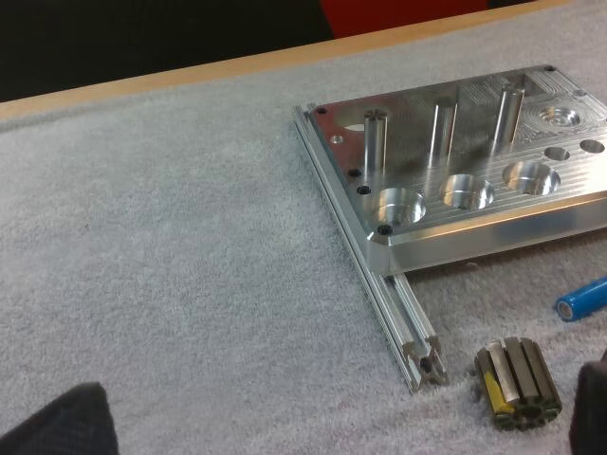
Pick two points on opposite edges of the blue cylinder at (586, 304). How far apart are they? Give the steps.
Actual size ~ 1.8 cm
Edges: (578, 289), (591, 313)
Apparent size = sqrt((591 - 578)**2 + (313 - 289)**2) = 27 px
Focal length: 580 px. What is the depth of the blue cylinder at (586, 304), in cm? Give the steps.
Depth = focal length * actual size / apparent size = 580 * 1.8 / 27 = 38.7 cm
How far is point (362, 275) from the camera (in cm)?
41.4
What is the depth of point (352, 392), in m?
0.35
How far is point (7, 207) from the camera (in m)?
0.49
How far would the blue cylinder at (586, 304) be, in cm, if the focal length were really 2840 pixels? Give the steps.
Depth = focal length * actual size / apparent size = 2840 * 1.8 / 27 = 189.3 cm
